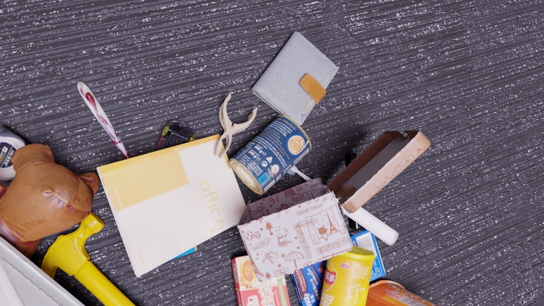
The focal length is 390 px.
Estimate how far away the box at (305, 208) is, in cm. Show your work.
Endpoints: (242, 242), (429, 143)
Real size ~ 29.5 cm
Size in pixels = sqrt((429 - 242)**2 + (242 - 143)**2) = 212 px
Distance from the camera = focal length * real size / size in pixels = 390 * 29.5 / 212 = 54.3 cm
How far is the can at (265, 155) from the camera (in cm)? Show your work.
Endpoints: (243, 183), (304, 130)
Real size ~ 12.5 cm
Size in pixels = sqrt((304 - 243)**2 + (183 - 130)**2) = 81 px
Distance from the camera = focal length * real size / size in pixels = 390 * 12.5 / 81 = 60.2 cm
